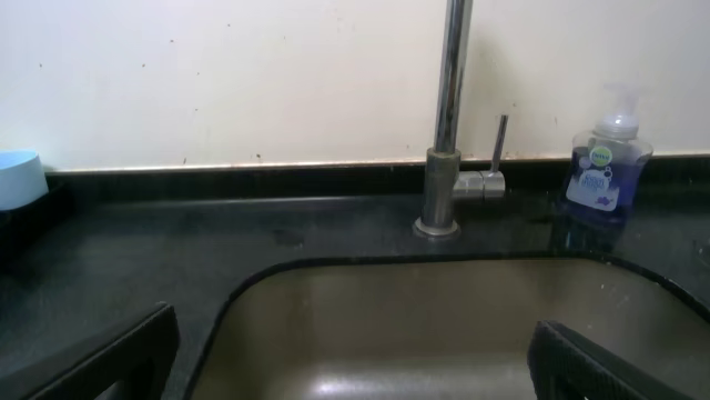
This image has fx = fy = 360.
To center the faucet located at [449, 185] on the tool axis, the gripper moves 3.8 inches right and 3.5 inches down.
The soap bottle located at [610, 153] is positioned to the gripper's right.
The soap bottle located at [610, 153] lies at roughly 15.8 inches from the camera.
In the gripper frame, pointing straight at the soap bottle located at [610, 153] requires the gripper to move down.
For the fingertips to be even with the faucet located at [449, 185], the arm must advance 11.0 inches.
